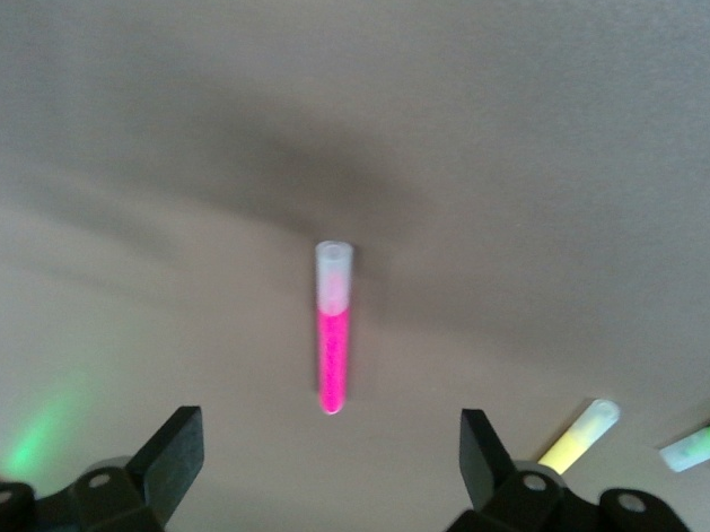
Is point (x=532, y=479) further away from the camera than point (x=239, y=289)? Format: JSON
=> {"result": false}
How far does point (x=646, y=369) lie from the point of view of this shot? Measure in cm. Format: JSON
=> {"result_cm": 23}
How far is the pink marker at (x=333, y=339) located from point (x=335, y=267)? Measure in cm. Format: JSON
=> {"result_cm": 5}
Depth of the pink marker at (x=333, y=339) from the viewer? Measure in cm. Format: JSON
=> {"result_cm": 23}
